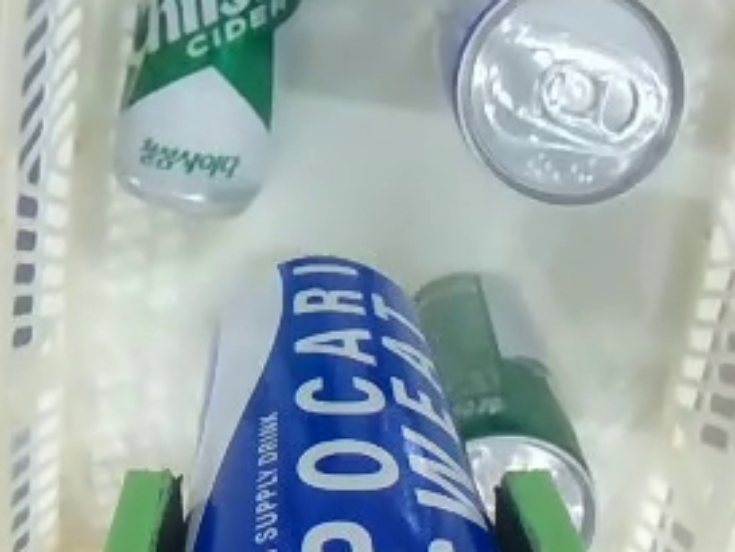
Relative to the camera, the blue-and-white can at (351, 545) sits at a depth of 116 millimeters.
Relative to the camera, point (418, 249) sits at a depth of 356 millimeters.
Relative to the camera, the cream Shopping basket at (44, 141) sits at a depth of 303 millimeters.
